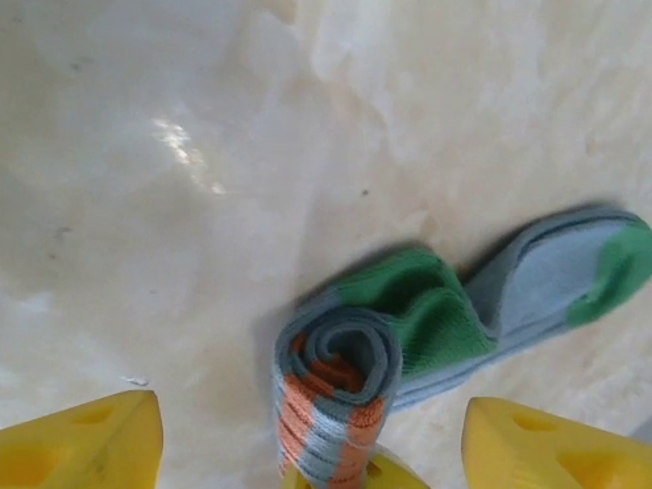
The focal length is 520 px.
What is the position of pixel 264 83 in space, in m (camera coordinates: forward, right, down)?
(0.111, -0.013, -0.035)

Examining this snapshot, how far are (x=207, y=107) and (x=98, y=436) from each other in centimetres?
6.7

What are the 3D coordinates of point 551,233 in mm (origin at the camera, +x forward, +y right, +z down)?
(211, 91, -4)

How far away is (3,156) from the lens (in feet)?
0.302

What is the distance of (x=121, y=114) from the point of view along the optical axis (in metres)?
0.099

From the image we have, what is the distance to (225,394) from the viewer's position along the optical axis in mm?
173

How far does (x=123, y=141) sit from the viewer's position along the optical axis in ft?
0.336

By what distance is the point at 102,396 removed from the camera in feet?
0.468

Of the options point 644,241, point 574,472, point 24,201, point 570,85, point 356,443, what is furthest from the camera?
point 644,241

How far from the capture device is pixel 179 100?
103 millimetres

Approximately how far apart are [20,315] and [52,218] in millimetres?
27

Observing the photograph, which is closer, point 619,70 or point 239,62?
point 239,62

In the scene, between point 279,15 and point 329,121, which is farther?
point 329,121

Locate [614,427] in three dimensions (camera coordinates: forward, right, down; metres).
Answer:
(0.586, 0.320, 0.203)

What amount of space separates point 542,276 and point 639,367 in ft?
1.064

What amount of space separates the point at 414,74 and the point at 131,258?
0.083 m

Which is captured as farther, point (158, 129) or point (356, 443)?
point (356, 443)

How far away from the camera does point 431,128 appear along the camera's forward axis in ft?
0.481

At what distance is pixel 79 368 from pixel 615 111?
0.199 meters

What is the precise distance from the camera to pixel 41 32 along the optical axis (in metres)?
0.084

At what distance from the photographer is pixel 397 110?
5.35 inches

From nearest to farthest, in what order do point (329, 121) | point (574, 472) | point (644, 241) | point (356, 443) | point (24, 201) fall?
point (574, 472) → point (24, 201) → point (329, 121) → point (356, 443) → point (644, 241)

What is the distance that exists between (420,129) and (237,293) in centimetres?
6.9
